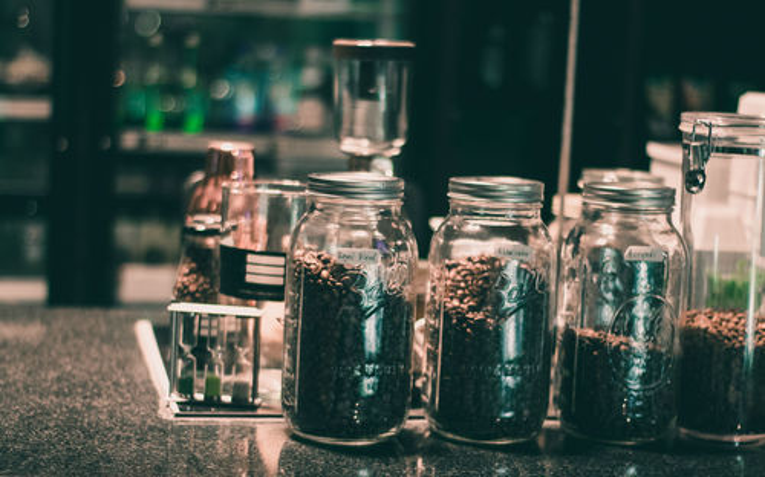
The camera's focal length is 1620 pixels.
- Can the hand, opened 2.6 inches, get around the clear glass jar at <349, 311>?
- No
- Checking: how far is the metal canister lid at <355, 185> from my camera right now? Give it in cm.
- Estimated at 143.6 centimeters.
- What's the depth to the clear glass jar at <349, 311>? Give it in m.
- 1.424 meters.
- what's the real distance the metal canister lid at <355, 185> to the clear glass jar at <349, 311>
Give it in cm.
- 11.2 centimeters
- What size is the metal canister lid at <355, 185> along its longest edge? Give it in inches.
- 3.3 inches, roughly.
